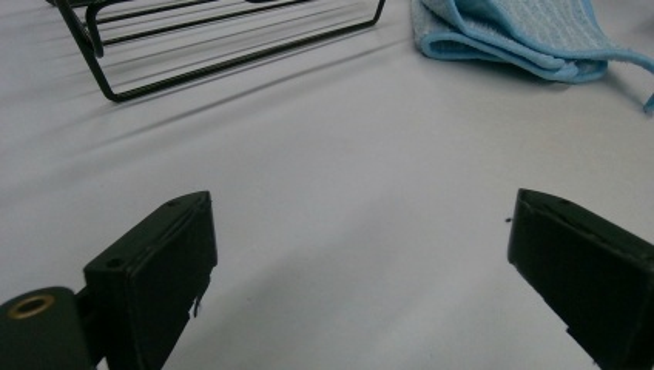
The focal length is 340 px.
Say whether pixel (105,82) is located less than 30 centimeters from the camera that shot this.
yes
